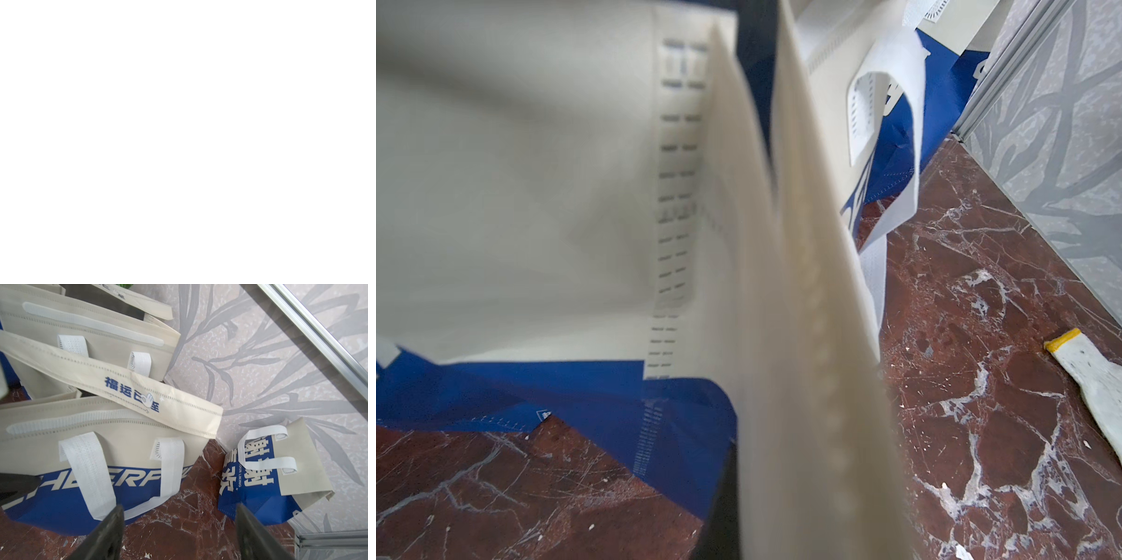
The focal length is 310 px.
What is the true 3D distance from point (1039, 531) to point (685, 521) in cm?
30.5 centimeters
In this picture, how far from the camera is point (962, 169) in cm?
57.6 centimeters
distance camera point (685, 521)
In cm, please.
22.6 centimeters
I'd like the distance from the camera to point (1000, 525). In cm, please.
26.8 centimeters
